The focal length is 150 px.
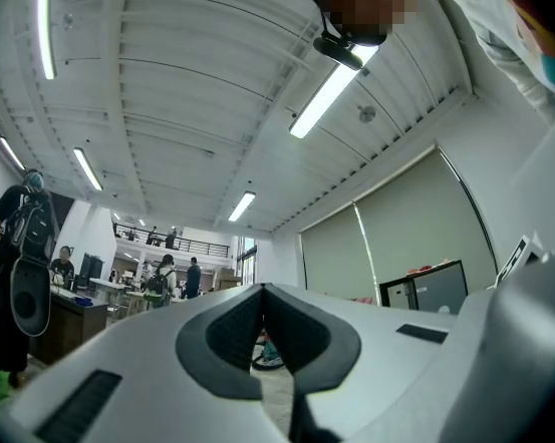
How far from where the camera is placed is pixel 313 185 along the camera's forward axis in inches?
115.50

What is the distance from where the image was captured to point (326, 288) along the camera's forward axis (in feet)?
10.44

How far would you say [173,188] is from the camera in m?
2.65

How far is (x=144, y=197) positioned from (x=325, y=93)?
393.2 cm

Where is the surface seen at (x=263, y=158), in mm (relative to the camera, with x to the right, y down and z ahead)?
(-206, -967, 2215)

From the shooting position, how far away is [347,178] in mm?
2787

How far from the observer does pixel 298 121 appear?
133.7cm

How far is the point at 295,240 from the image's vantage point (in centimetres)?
400.3

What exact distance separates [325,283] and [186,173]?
3.58 m

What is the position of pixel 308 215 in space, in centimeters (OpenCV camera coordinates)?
(75.0, -12.8, 365.2)

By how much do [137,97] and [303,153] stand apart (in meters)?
2.37

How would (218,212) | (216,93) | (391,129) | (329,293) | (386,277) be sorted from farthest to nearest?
1. (218,212)
2. (329,293)
3. (386,277)
4. (391,129)
5. (216,93)

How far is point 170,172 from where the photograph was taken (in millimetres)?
2231

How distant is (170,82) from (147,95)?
0.36 metres

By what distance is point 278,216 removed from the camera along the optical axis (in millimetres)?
4029

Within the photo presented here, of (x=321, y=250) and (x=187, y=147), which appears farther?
(x=321, y=250)

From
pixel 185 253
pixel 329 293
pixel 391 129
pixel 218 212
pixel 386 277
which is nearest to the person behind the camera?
pixel 391 129

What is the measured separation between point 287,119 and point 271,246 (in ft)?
12.46

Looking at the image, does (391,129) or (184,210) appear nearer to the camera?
(391,129)

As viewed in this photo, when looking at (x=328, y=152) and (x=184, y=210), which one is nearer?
(x=328, y=152)

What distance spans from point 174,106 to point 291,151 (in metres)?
1.69

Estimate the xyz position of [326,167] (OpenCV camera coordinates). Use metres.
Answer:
(0.856, -0.909, 2.482)

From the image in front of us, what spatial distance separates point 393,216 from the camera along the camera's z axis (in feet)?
7.47
